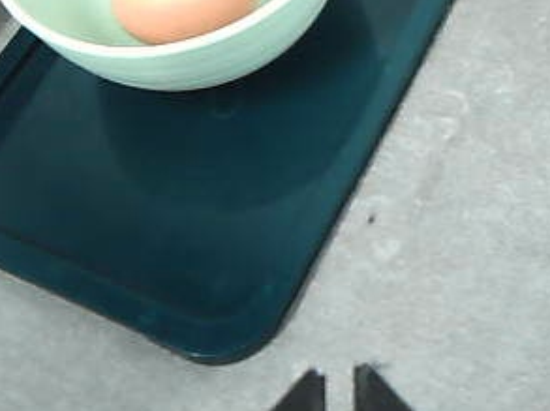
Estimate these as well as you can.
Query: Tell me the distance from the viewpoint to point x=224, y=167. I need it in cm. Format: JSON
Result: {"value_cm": 32.2}
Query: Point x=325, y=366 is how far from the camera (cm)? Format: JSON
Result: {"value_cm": 28.3}
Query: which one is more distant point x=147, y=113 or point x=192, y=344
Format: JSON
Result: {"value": "point x=147, y=113"}
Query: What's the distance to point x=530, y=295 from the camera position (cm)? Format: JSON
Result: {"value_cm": 28.0}
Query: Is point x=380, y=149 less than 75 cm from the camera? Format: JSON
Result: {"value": true}
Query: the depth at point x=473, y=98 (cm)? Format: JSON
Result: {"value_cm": 31.8}
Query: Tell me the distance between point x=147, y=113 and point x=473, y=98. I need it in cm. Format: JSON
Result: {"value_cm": 12.8}
